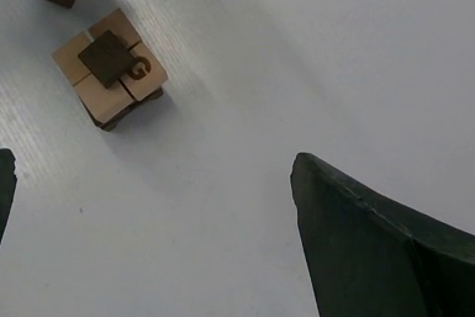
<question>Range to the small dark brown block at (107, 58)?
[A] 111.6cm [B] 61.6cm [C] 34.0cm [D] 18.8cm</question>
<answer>C</answer>
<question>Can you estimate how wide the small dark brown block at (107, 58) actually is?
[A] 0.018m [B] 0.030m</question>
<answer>B</answer>
